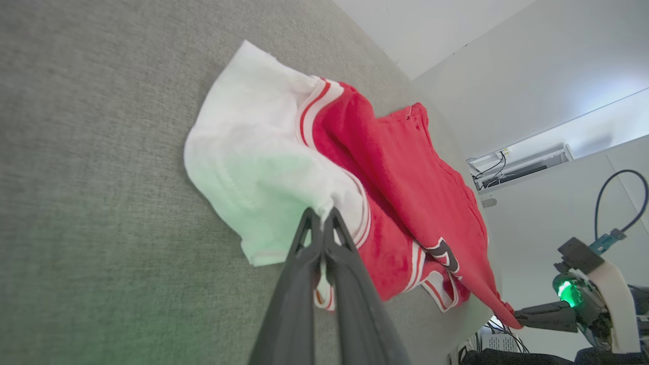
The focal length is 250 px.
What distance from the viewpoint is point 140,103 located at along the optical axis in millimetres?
121

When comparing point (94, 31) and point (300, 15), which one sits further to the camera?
point (300, 15)

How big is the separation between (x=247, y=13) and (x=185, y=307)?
0.20 metres

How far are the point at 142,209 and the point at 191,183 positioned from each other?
0.02m

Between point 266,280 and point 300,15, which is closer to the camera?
point 266,280

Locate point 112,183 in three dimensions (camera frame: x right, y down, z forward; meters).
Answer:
(-0.090, 0.005, 0.105)

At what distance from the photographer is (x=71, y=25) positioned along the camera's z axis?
0.11m

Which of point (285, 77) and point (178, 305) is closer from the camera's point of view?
point (178, 305)

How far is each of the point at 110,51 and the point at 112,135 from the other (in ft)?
0.15

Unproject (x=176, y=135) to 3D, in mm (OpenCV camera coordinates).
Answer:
(-75, -19, 127)

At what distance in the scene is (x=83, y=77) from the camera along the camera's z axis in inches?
4.27

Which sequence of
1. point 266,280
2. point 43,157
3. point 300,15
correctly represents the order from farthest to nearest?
point 300,15, point 266,280, point 43,157

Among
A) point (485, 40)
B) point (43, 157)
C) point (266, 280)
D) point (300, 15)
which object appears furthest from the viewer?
point (485, 40)

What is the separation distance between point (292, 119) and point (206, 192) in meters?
0.07

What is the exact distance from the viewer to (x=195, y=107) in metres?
0.14

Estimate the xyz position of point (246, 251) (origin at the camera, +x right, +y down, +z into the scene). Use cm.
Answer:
(-4.1, 4.2, 13.3)

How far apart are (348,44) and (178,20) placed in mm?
222

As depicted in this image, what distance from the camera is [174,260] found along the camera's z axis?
0.368 ft

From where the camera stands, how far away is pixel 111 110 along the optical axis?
11.2 centimetres

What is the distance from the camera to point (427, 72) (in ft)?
2.43

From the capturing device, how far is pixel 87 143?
0.338ft

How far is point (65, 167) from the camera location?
0.10 meters
